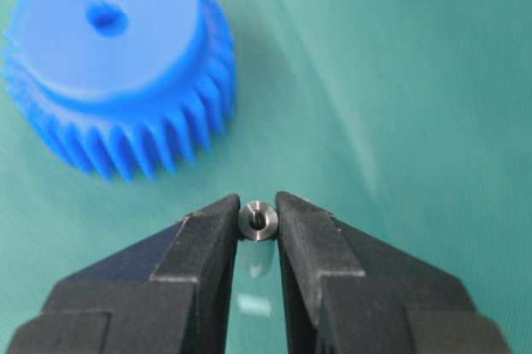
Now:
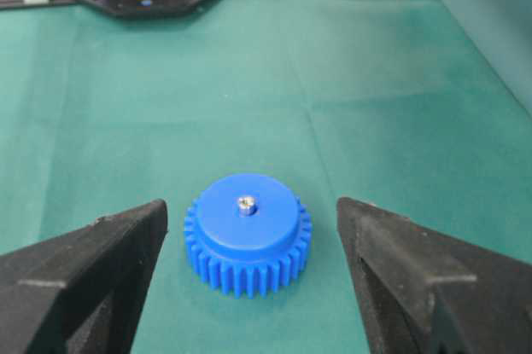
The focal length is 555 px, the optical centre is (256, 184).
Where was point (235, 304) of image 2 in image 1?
[127, 195]
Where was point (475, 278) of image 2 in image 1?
on the gripper
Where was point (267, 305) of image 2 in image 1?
[180, 186]
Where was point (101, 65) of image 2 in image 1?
out of view
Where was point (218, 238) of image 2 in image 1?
[63, 87]
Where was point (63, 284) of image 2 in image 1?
on the gripper
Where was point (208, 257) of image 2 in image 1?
[59, 123]
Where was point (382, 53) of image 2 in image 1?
out of view
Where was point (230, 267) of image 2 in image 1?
[99, 135]
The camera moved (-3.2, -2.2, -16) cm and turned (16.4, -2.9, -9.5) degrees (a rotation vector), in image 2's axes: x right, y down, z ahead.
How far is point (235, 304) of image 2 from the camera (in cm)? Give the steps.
Match in image 1: (127, 195)
Lens distortion: small
Corrected for the turn = (127, 195) rotated by (-16.4, 2.9, 9.5) degrees = (138, 337)
Shift in x = 138 − 235 = -97 px
Pixels from centre = 138 − 256 = -118 px
Depth = (focal length × move right − pixels from centre × move ahead) ÷ shift = (555 × (-3.2) − (-118) × (-16)) ÷ (-97) = (-1776 − 1888) ÷ (-97) = -3664 ÷ (-97) = 37.8 cm
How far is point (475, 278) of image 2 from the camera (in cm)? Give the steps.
Match in image 1: it moves with the camera, so can't triangulate
Depth ≈ 9.2 cm
